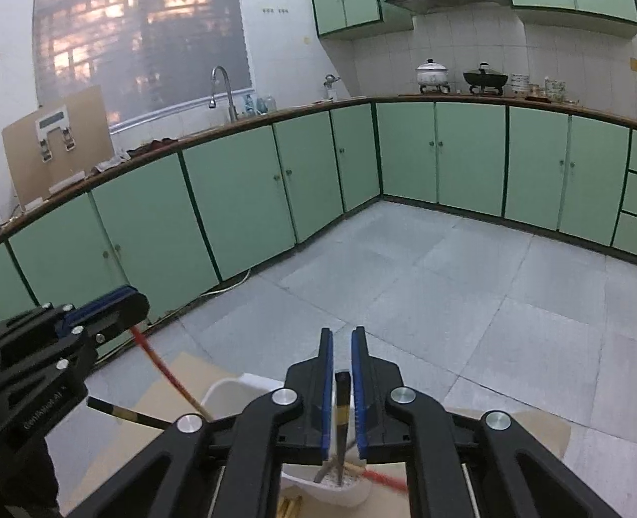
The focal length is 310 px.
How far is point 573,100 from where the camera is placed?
1.294 metres

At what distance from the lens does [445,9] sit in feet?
5.170

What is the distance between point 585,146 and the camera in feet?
3.435

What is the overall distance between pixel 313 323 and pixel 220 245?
0.602 m

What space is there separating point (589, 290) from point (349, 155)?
161.5 cm

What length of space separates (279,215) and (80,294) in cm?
109.3

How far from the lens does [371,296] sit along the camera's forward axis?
4.381 ft

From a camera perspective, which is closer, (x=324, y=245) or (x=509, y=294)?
(x=509, y=294)

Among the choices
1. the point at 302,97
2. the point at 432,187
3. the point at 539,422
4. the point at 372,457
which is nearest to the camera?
the point at 372,457

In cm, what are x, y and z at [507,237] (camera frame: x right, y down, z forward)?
(109.2, -12.6, 153.8)

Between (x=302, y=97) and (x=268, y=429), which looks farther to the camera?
(x=302, y=97)

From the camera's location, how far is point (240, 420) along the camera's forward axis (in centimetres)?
6.8

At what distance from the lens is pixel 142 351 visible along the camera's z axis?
4.011 feet

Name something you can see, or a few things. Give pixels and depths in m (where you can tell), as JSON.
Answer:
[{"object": "white utensil holder", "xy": [231, 392], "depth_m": 0.254}, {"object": "black chopstick", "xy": [342, 417]}, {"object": "red chopstick", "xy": [164, 369]}]

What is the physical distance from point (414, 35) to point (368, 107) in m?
0.837

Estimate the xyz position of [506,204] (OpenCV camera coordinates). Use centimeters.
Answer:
(112.4, -33.2, 158.3)

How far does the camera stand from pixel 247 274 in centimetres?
162.7

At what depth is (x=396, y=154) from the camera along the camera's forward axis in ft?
6.606
